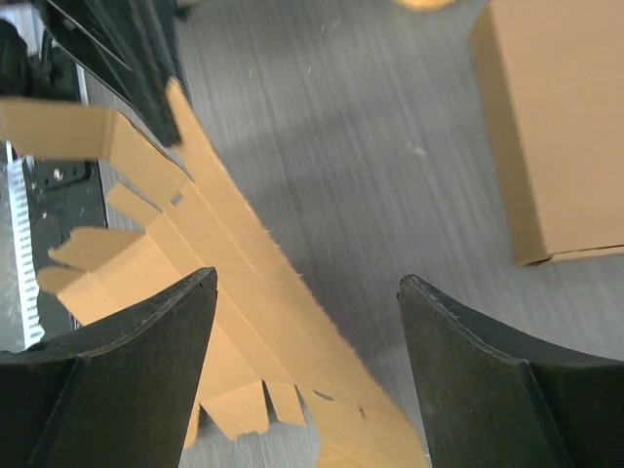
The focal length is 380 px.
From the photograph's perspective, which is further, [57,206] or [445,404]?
[57,206]

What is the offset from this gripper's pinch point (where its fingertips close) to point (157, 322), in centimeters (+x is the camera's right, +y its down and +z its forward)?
(-3.6, 0.4, -5.5)

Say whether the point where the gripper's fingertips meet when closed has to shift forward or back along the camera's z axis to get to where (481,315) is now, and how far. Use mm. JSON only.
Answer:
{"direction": "back", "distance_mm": 49}

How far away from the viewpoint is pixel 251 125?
0.449m

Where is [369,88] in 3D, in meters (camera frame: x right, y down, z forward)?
(0.063, -0.165, 0.432)

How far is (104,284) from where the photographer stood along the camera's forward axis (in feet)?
1.180

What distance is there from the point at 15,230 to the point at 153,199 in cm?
34.6

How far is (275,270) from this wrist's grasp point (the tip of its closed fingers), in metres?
0.054

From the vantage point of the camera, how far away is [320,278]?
1.336 feet

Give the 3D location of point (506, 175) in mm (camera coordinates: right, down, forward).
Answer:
(189, -57, 371)

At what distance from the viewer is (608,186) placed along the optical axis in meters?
0.317

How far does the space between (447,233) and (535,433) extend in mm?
347

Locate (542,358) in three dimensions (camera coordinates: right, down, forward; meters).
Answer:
(0.041, 0.022, 0.068)

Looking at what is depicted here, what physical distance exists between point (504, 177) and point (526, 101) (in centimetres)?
7.3

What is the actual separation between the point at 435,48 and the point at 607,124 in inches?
7.56

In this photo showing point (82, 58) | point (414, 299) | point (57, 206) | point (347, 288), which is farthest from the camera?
point (57, 206)

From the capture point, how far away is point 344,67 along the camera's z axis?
0.441 m

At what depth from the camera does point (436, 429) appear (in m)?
0.105

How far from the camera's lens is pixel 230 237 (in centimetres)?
21.5

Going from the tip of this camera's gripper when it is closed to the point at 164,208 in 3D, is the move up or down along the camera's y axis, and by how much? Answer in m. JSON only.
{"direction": "up", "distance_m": 0.035}

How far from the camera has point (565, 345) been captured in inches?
14.10

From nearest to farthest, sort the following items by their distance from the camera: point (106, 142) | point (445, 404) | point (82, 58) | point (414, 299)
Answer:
1. point (445, 404)
2. point (414, 299)
3. point (82, 58)
4. point (106, 142)

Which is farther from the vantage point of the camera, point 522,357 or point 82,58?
point 82,58

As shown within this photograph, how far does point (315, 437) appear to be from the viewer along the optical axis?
383mm

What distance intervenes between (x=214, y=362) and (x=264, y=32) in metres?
0.387

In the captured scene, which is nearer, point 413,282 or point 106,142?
point 413,282
